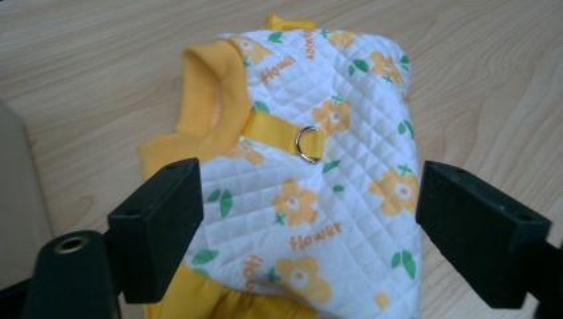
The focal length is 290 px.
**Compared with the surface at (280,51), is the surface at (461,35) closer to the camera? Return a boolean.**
False

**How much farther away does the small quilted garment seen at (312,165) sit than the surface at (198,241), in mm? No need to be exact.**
The small quilted garment seen at (312,165) sits 51 mm further back.

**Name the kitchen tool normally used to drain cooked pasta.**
A colander

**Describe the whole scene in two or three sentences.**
A small white quilted garment with yellow flowers, green leaves and yellow trim lies on a light wood-grain surface. A metal ring is attached to a yellow strap on it. Two black gripper fingers reach in from the left and right sides.

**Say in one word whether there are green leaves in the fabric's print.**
Yes

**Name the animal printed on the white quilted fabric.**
No animal is visible; the print shows flowers.

